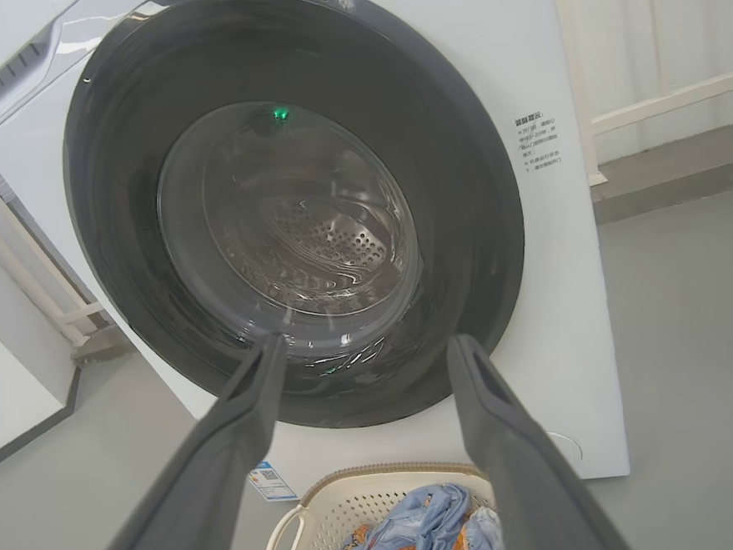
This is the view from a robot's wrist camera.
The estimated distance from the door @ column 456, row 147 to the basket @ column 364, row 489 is 44.7 centimeters.
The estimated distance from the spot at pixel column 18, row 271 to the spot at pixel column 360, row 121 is 167.2 centimeters.
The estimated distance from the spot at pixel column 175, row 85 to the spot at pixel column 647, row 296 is 84.5 centimeters.
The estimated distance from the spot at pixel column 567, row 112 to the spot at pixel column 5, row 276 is 181.2 centimeters.
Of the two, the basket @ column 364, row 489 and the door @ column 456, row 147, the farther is the basket.
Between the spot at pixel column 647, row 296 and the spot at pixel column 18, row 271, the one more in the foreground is the spot at pixel column 647, row 296.
